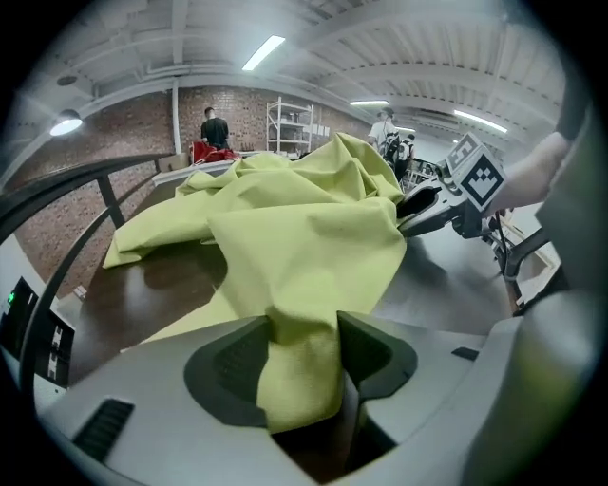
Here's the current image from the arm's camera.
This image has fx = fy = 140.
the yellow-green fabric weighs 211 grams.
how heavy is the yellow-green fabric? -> it weighs 211 grams.
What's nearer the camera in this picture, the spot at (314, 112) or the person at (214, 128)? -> the person at (214, 128)
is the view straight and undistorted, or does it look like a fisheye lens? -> it looks like a fisheye view, with curved lines and dark corners.
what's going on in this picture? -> a gripper is holding a piece of yellow-green fabric over a dark table, with another gripper held at the right and people in the background of a brick-walled workshop.
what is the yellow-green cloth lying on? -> a dark table
